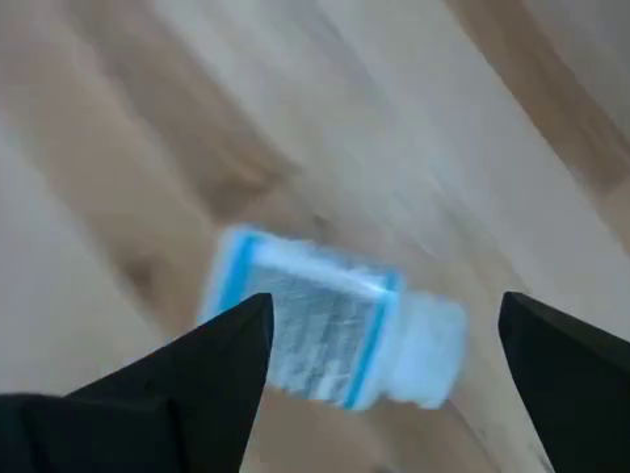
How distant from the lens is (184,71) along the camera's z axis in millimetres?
180

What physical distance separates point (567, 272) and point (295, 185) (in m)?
0.12

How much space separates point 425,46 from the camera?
0.578 ft

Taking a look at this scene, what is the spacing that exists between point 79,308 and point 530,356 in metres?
0.17

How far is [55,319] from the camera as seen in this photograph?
179 millimetres

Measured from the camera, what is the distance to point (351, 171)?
176mm

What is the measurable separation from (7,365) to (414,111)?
0.20 meters

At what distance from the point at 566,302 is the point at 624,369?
0.12 meters

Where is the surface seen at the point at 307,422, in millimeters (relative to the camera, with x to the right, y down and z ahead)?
(-3, 76, 173)

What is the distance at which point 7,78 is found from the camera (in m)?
0.18

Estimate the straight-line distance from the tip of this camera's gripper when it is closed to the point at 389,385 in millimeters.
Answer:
75

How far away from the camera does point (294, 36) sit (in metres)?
0.18

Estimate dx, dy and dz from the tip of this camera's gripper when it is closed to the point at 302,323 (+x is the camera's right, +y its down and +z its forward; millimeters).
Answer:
(-24, 9, 34)

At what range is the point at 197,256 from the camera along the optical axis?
17.7 cm

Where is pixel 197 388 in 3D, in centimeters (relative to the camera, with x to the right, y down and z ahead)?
(-1.7, 2.3, 6.5)

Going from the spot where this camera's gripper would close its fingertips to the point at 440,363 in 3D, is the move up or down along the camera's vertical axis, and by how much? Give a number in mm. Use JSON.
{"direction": "down", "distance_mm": 32}

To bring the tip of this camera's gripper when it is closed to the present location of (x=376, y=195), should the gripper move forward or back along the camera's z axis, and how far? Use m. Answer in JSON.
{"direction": "forward", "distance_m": 0.067}

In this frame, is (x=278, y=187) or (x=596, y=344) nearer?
(x=596, y=344)

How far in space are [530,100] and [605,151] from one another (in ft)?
0.13

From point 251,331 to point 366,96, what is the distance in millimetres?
123

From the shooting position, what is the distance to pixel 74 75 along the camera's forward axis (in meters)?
0.18

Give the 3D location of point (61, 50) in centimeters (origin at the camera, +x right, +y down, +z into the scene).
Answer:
(-10.4, -7.6, 18.3)

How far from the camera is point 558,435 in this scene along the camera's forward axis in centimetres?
7.8

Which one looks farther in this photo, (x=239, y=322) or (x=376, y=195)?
(x=376, y=195)

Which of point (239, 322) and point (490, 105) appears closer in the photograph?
point (239, 322)
